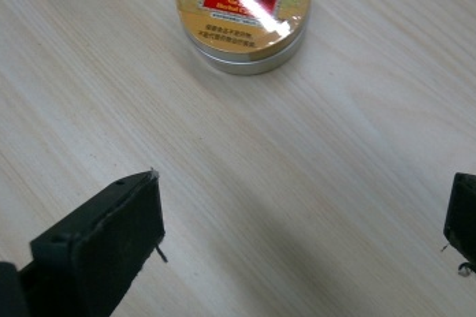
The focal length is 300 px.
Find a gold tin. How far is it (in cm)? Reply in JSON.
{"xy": [244, 32], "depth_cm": 14.8}
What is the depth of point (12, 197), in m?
0.154
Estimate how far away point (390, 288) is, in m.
0.145
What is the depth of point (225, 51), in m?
0.147
